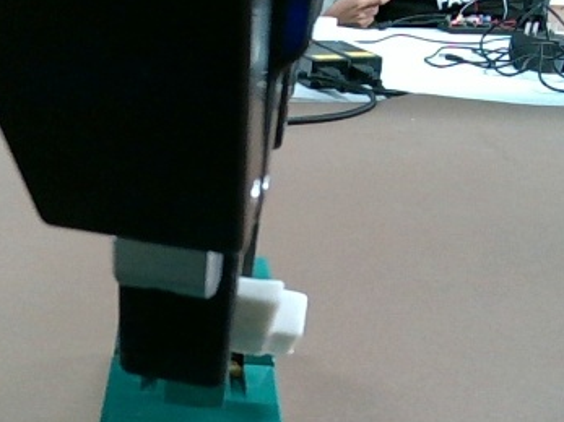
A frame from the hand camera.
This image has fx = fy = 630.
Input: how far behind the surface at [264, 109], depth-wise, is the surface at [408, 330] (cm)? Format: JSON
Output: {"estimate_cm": 15}
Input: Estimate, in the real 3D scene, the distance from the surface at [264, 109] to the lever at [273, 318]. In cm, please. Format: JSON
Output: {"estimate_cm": 6}
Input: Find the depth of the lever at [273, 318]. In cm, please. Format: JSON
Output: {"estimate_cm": 13}
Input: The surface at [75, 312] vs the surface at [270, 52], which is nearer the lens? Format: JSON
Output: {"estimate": "surface at [270, 52]"}
